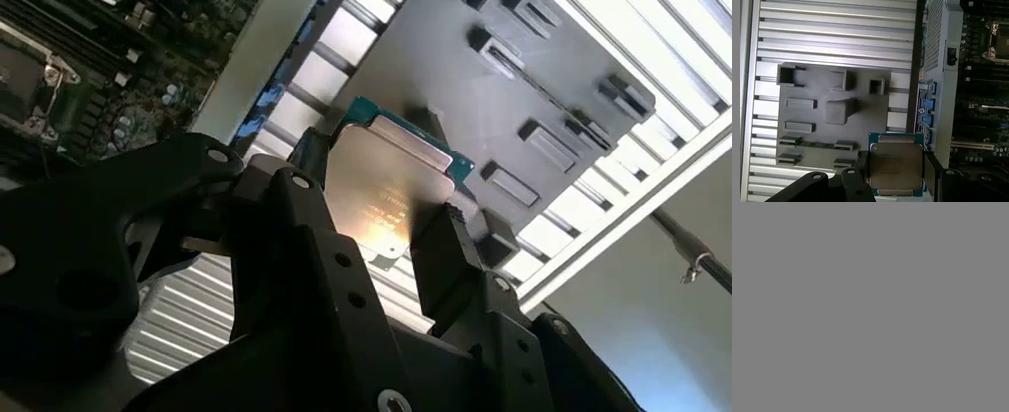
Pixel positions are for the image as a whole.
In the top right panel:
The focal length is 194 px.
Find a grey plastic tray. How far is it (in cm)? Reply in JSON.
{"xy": [831, 121], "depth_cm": 24.7}
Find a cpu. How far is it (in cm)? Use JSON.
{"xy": [895, 167], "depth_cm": 15.7}
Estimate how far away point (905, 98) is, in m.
0.388
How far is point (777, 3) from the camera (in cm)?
38.7
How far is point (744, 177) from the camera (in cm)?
40.1
